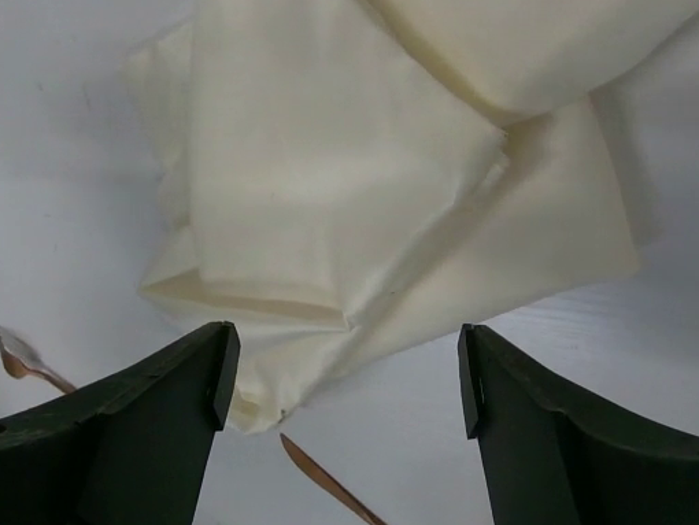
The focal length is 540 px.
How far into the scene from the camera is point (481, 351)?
13.1 centimetres

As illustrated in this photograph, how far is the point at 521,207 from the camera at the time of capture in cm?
19.8

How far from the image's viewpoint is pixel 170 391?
0.352 feet

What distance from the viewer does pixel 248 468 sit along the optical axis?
38.5 centimetres

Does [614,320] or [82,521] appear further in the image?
[614,320]

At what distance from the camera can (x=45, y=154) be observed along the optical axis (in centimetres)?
37.0

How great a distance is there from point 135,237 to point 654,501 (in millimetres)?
348

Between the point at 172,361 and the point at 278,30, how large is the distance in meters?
0.151

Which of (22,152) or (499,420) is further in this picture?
(22,152)

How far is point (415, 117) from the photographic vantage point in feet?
0.585

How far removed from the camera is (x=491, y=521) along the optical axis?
28.8 centimetres

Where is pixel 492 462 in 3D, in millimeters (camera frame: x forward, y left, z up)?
(119, -32, -45)

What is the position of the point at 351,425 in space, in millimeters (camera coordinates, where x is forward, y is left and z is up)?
(314, -1, -95)

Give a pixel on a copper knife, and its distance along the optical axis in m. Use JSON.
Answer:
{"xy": [362, 514], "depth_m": 0.337}

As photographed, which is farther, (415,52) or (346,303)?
(346,303)

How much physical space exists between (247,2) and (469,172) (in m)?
0.121

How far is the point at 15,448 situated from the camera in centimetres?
6.5

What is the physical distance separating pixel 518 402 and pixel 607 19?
111mm
